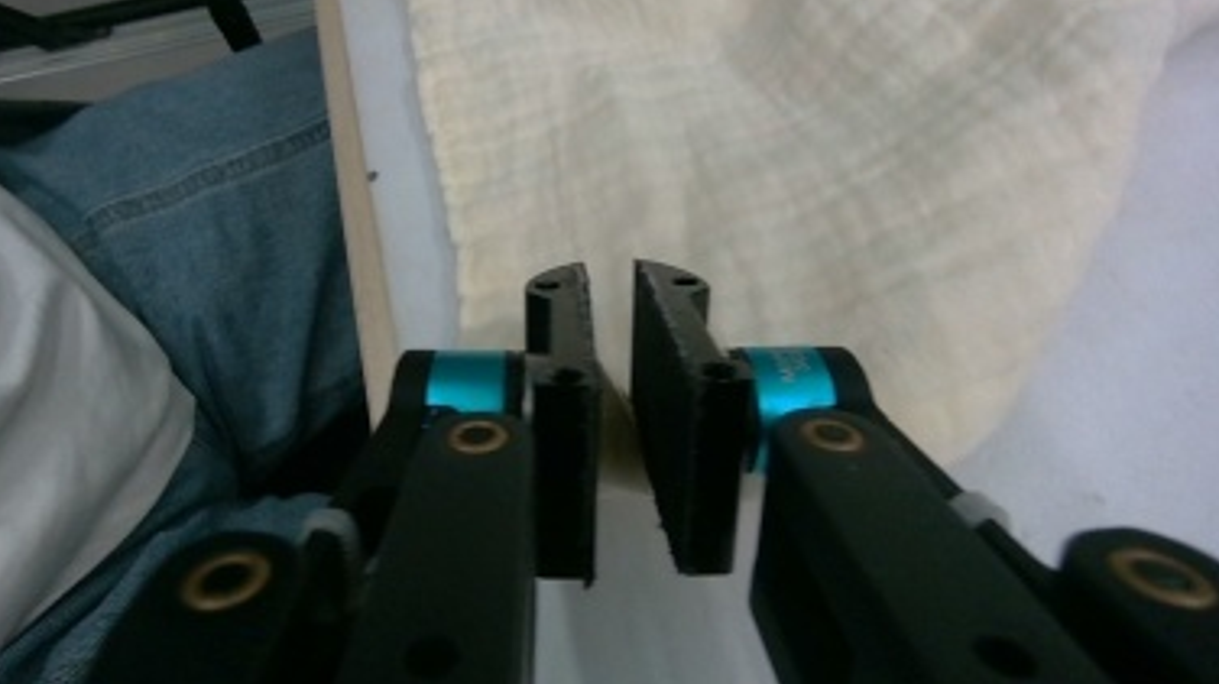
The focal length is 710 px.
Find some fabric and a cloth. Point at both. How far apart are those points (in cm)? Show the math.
Fabric: pixel (24, 406), depth: about 22.8 cm
Cloth: pixel (799, 102), depth: about 17.2 cm
Gap in the image plane: about 24.7 cm
Depth gap = 22.8 - 17.2 = 5.6 cm
Total distance = sqrt(gap in the image plane^2 + depth gap^2) = sqrt(24.7^2 + 5.6^2) = 25.3 cm
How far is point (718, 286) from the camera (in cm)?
14.8
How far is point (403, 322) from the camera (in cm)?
15.4
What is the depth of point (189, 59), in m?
1.173
